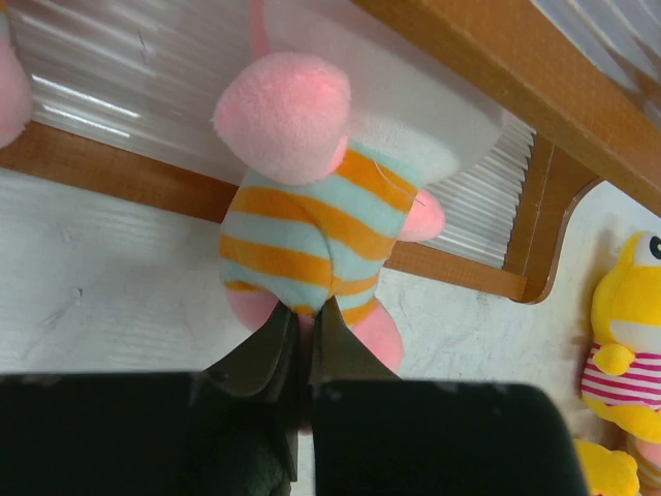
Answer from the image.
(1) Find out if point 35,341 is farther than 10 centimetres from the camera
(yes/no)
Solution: yes
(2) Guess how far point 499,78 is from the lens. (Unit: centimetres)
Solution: The camera is 8.4 centimetres from point 499,78.
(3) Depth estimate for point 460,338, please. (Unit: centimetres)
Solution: About 33.1 centimetres.
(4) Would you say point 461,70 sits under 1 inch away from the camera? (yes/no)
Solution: no
